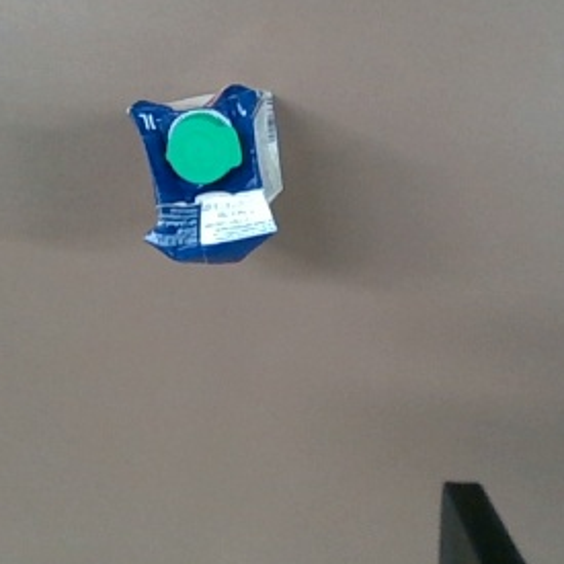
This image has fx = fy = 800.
- width check, the green cap @ [206, 148] vs 7 cm: is it wider
Yes or no?
- no
